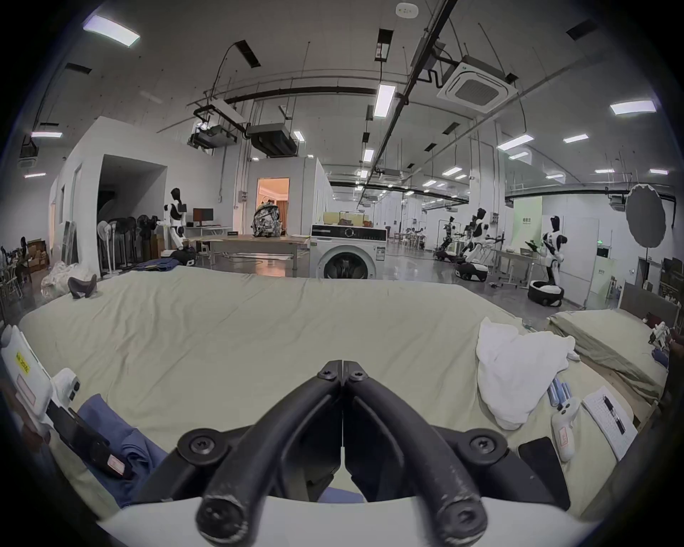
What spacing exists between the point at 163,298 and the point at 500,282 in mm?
5215

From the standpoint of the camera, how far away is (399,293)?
33.24 inches

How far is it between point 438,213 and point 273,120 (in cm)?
707.0

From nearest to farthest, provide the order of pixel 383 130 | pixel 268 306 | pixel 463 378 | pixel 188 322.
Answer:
pixel 463 378, pixel 188 322, pixel 268 306, pixel 383 130

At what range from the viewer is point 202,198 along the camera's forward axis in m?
4.761

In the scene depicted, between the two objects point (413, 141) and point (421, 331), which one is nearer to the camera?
point (421, 331)

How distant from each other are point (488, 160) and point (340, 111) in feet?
17.654

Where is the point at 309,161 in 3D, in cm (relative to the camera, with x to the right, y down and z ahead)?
(-105.0, -364.0, 586.2)

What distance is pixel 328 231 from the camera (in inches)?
59.00

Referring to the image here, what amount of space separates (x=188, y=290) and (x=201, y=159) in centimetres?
613.5

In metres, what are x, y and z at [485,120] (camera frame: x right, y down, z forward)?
(3.810, -4.068, 3.448)

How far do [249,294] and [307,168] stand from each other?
6.280m

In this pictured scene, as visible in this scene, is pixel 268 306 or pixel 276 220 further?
pixel 276 220

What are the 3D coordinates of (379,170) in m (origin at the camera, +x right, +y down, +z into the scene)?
(1.465, -4.001, 7.151)

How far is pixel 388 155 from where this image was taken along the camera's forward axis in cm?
722.0

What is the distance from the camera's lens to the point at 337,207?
766.5 centimetres

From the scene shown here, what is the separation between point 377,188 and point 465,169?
3577 mm

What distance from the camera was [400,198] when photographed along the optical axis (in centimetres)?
704.6

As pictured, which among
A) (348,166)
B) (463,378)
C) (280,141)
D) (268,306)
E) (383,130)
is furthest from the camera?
(348,166)

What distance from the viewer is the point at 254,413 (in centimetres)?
24.8

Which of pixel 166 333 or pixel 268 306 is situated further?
pixel 268 306

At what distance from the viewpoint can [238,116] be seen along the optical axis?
335.2cm

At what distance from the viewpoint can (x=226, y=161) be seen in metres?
5.052
